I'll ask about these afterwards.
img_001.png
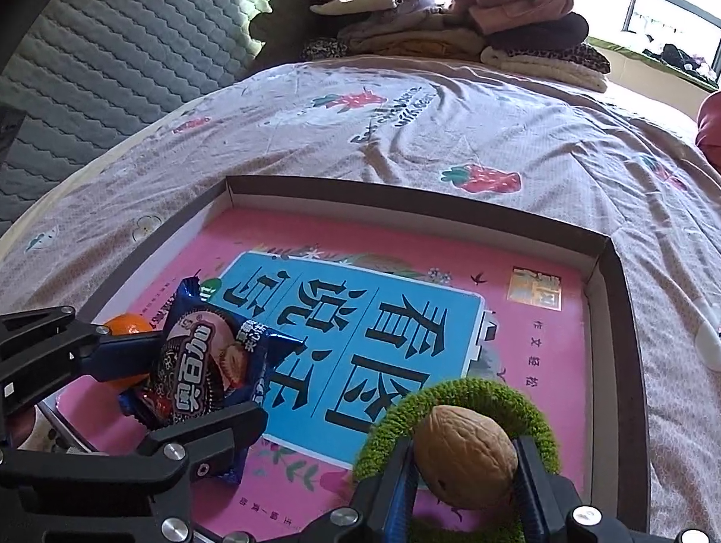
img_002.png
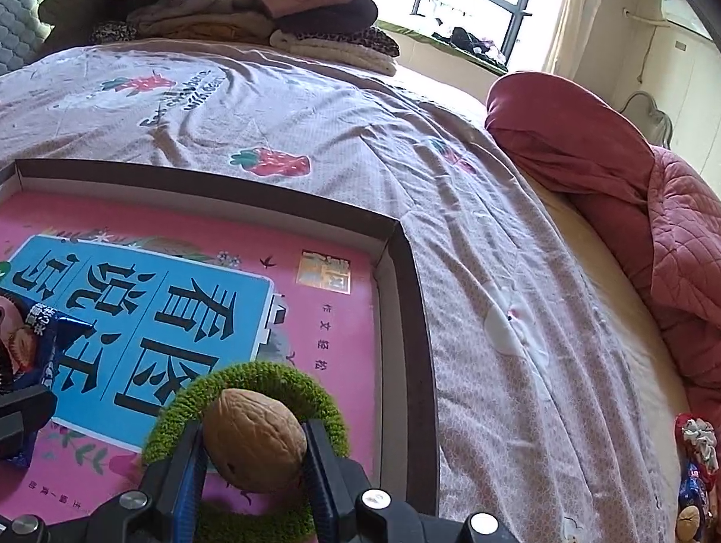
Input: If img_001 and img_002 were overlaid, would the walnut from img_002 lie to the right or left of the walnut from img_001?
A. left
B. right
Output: A
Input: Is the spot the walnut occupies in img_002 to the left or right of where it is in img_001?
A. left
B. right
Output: A
